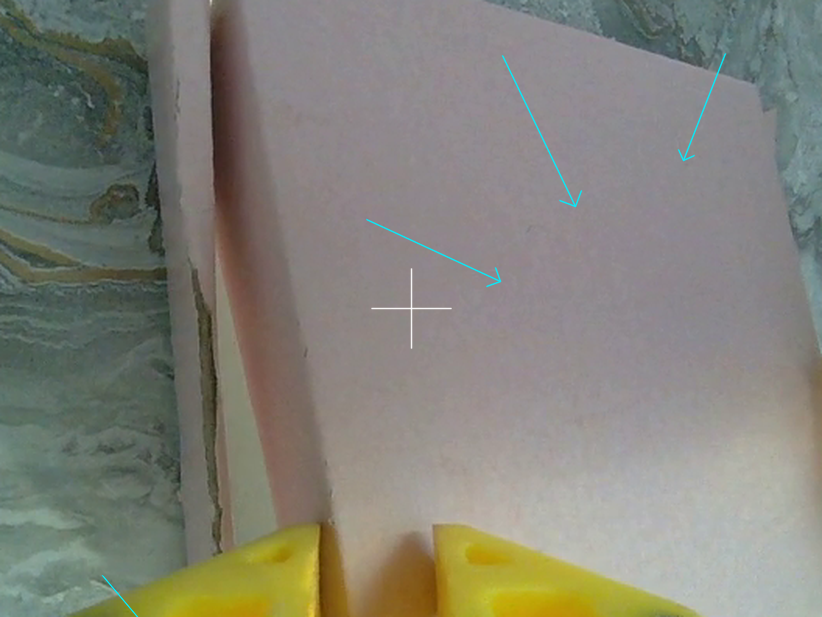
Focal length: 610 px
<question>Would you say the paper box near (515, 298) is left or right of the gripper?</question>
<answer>Right</answer>
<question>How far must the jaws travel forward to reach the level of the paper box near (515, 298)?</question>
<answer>4.0 centimeters</answer>
